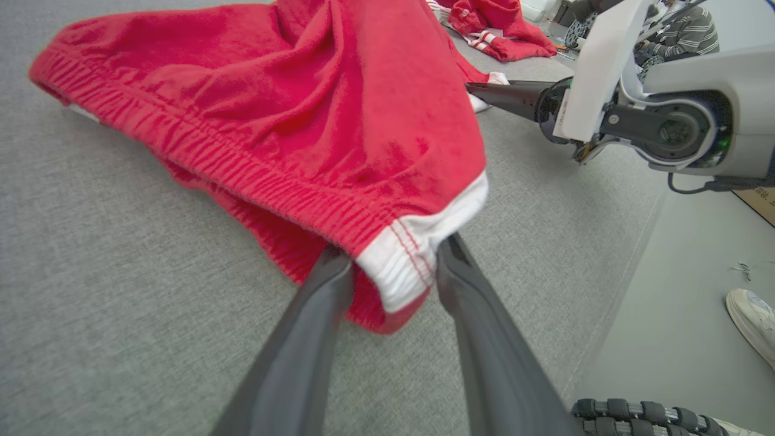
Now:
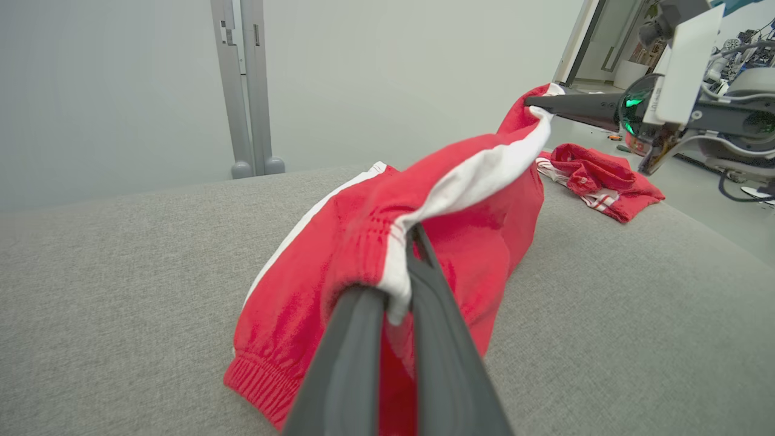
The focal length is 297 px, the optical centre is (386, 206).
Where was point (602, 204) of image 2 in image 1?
[482, 42]
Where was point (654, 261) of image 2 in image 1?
hidden
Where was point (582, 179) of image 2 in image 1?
[464, 11]
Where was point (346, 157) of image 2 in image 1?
hidden
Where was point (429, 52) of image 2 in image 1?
out of view
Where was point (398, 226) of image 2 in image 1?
moved
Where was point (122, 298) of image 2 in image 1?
out of view
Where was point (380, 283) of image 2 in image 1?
moved
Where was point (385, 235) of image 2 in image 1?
moved
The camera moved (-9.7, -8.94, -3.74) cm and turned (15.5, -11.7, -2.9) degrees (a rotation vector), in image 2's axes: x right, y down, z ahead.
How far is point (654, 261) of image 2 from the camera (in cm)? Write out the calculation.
Same point in image 1: hidden, so can't triangulate
Estimated depth: about 32.5 cm
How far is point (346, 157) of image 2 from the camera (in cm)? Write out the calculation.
Same point in image 1: hidden, so can't triangulate
Estimated depth: about 75.8 cm
